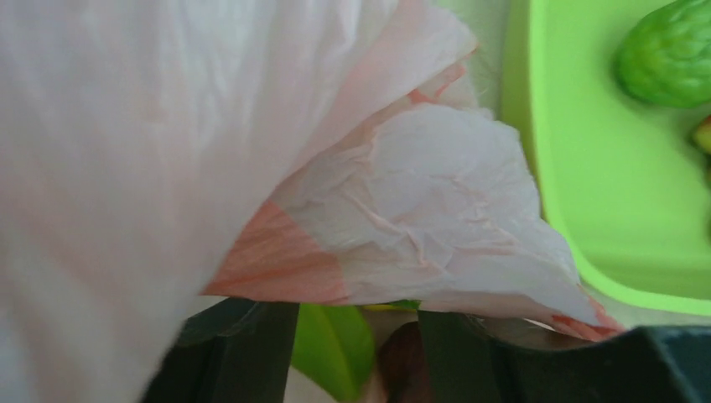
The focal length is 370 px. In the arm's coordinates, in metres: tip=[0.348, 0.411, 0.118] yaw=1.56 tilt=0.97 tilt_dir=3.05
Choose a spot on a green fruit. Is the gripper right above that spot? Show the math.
Green fruit: at (662, 62)
Going straight down, the gripper lands at: (357, 271)
Offset right in the image ≈ 0.206 m
Offset up in the image ≈ 0.133 m
Image right, in the arm's axes = (cos(yaw), sin(yaw)) = (cos(1.56), sin(1.56)) = (0.011, 1.000)
Image up, in the arm's axes = (-sin(yaw), cos(yaw)) = (-1.000, 0.011)
Move = offset right * image right + offset up * image up = 0.206 * (0.011, 1.000) + 0.133 * (-1.000, 0.011) = (-0.131, 0.207) m
Target = tip + move = (0.348, 0.411) + (-0.131, 0.207) = (0.217, 0.618) m
Distance to move = sqrt((-0.131)^2 + 0.207^2) = 0.245 m
Lined up (within 0.02 m)? 0.245 >= 0.02, so no
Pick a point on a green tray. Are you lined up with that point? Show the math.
Green tray: at (618, 165)
Going straight down, the gripper lands at: (357, 271)
Offset right in the image ≈ 0.210 m
Offset up in the image ≈ 0.077 m
Image right, in the arm's axes = (cos(yaw), sin(yaw)) = (cos(1.56), sin(1.56)) = (0.011, 1.000)
Image up, in the arm's axes = (-sin(yaw), cos(yaw)) = (-1.000, 0.011)
Move = offset right * image right + offset up * image up = 0.210 * (0.011, 1.000) + 0.077 * (-1.000, 0.011) = (-0.075, 0.211) m
Target = tip + move = (0.348, 0.411) + (-0.075, 0.211) = (0.273, 0.622) m
Distance to move = sqrt((-0.075)^2 + 0.211^2) = 0.224 m
Lined up (within 0.02 m)? 0.224 >= 0.02, so no
